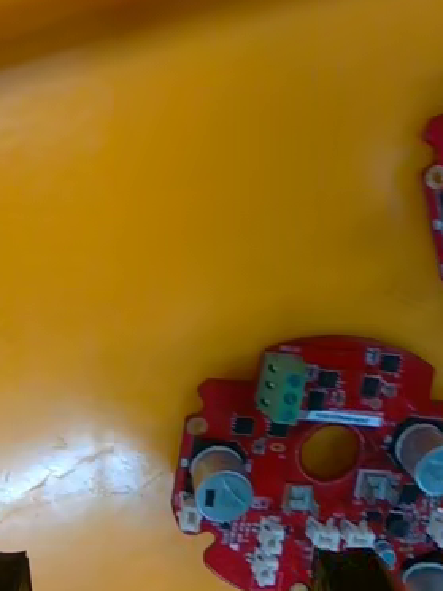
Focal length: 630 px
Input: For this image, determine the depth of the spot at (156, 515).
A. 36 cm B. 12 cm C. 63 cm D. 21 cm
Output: D.
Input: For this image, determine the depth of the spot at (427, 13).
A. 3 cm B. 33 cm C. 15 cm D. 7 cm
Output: C.
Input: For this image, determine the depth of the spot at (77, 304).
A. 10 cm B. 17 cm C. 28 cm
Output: B.
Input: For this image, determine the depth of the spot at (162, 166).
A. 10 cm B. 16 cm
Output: B.
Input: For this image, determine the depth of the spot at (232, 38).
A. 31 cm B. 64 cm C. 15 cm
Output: C.
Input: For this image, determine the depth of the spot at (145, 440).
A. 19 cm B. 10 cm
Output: A.
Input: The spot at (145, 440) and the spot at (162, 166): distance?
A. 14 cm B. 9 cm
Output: B.
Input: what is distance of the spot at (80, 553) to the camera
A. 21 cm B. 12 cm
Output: A.
